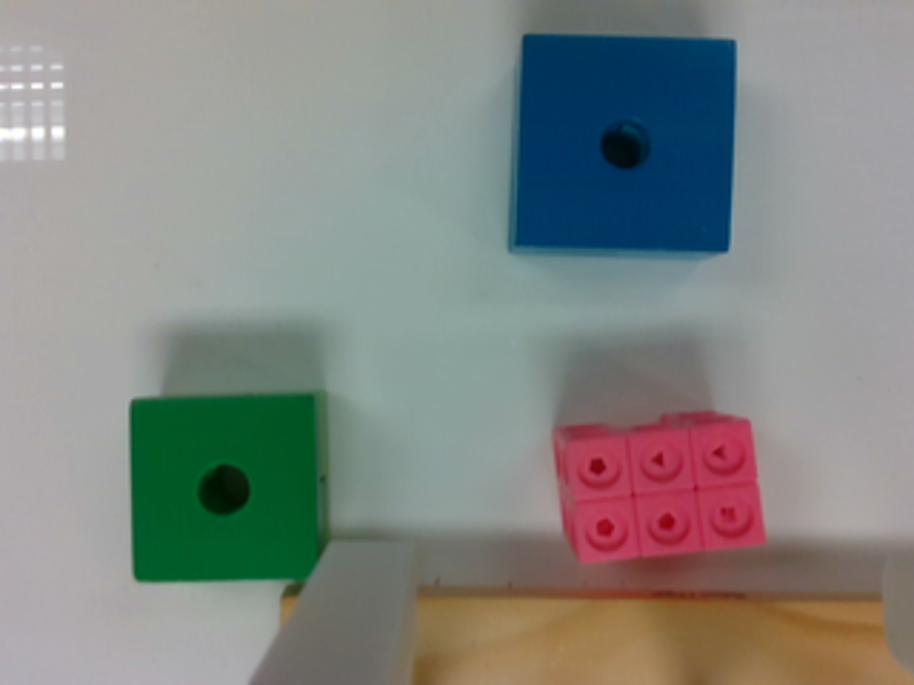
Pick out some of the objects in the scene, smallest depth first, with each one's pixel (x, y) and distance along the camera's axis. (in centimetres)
pink block: [661, 458]; 27.9 cm
pink block: [724, 452]; 28.0 cm
pink block: [669, 523]; 28.0 cm
pink block: [592, 460]; 28.0 cm
pink block: [732, 518]; 28.1 cm
pink block: [606, 529]; 28.1 cm
wooden board: [464, 640]; 29.9 cm
blue cube: [624, 144]; 30.1 cm
green cube: [224, 486]; 30.2 cm

